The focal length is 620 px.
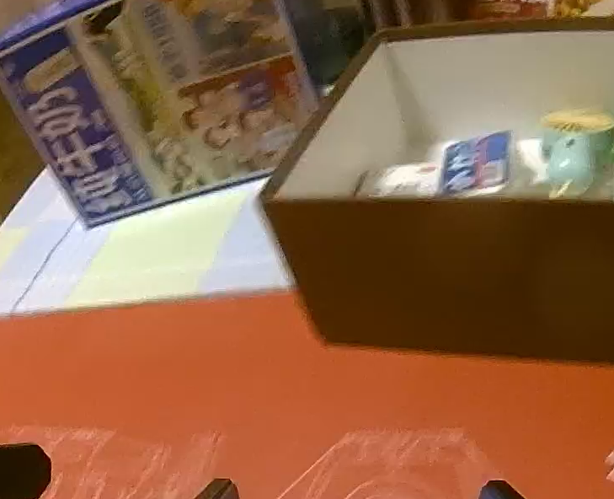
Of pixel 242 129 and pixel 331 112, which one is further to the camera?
pixel 242 129

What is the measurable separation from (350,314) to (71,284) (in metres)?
0.321

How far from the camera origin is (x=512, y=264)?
1.011 ft

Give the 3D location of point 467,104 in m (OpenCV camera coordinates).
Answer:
(0.136, -0.127, 0.524)

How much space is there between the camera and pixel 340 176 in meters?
0.446

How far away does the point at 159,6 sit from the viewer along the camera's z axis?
19.55 inches

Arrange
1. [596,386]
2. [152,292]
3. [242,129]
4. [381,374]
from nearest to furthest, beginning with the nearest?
[596,386] < [381,374] < [152,292] < [242,129]

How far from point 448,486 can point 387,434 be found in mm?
51

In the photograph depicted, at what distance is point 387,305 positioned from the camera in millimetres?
367

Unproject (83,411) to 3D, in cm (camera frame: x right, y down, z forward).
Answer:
(-16.9, 11.6, 44.2)

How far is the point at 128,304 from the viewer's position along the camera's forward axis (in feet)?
1.730

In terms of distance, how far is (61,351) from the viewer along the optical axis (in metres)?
0.509

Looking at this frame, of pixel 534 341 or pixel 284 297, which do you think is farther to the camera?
pixel 284 297

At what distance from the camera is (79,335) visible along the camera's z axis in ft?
1.696

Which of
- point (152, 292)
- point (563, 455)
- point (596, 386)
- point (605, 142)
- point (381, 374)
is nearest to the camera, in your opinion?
point (563, 455)

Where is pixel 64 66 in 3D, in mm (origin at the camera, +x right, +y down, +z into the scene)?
(-219, -171, 528)

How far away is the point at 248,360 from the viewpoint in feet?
1.411

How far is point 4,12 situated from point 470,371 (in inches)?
74.95

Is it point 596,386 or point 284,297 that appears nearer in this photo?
point 596,386

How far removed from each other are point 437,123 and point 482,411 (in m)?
0.292

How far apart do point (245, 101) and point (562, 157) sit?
283 millimetres

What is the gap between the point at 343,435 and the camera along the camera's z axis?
14.03 inches

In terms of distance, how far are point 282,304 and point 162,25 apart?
25.9 cm
